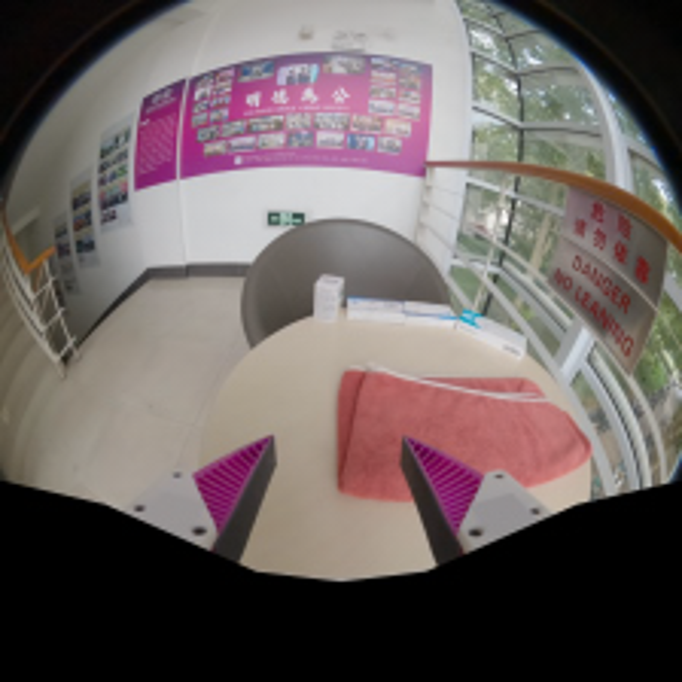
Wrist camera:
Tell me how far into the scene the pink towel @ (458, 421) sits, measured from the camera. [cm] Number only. 29
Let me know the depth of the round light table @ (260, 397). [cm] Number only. 33
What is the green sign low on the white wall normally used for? It is normally used to show people the way to an emergency exit.
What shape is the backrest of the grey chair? The backrest of the grey chair is curved and rounded.
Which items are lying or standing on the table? On the table are a reddish-pink cloth with a thin white strip on it, a small upright white box, and some long white boxes with blue markings.
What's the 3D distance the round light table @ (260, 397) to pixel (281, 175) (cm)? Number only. 213
